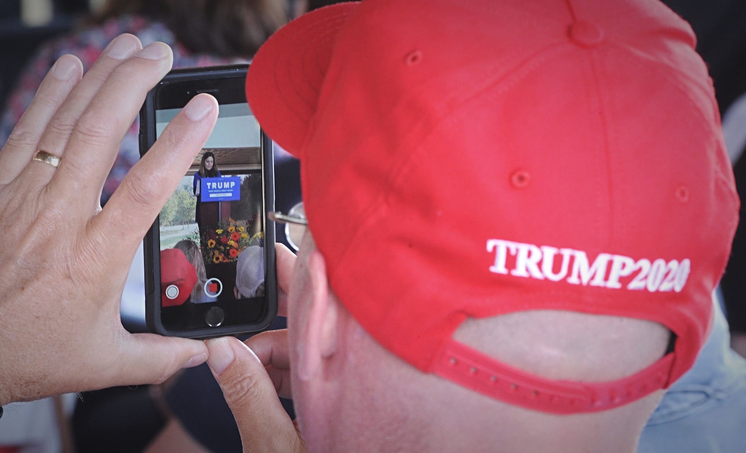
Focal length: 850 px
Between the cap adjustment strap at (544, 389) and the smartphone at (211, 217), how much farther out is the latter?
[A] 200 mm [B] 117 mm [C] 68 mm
[B] 117 mm
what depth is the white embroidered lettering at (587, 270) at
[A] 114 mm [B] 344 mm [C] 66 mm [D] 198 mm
[B] 344 mm
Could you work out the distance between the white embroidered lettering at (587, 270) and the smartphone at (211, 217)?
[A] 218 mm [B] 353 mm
[A] 218 mm
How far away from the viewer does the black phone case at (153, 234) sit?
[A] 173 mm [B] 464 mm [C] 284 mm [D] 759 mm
[B] 464 mm
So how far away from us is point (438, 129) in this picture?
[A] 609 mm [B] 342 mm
[B] 342 mm
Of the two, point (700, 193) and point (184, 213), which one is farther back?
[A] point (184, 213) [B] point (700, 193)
[A] point (184, 213)
